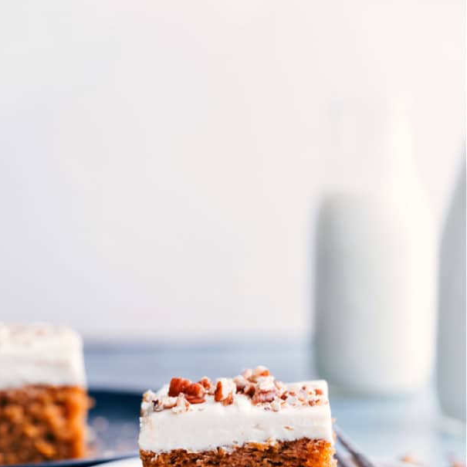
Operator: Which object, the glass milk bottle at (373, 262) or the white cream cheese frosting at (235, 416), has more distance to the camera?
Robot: It would be the glass milk bottle.
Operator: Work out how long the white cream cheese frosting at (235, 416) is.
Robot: Best guess, 5.9 centimetres.
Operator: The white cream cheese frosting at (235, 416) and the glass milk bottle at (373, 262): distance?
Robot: The distance is about 27.0 centimetres.
